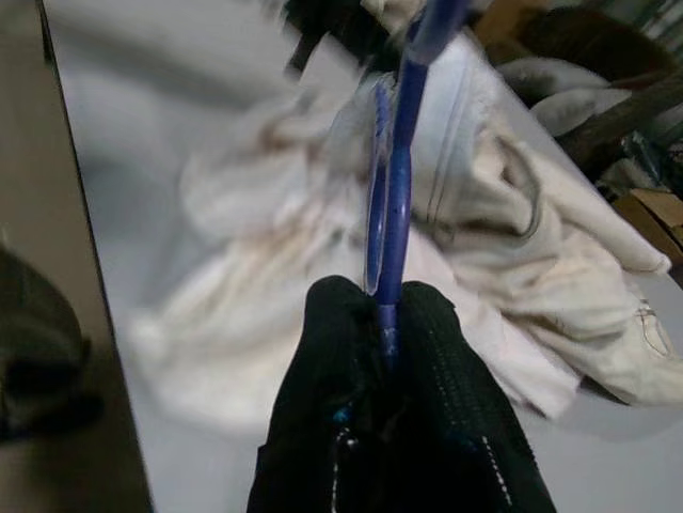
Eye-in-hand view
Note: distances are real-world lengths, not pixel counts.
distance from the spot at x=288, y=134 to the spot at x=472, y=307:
7 in
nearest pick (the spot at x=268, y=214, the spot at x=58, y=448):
The spot at x=268, y=214
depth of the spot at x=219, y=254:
12 in
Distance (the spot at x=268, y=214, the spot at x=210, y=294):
3 in
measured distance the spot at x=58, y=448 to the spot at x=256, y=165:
32 in
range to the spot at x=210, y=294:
11 in
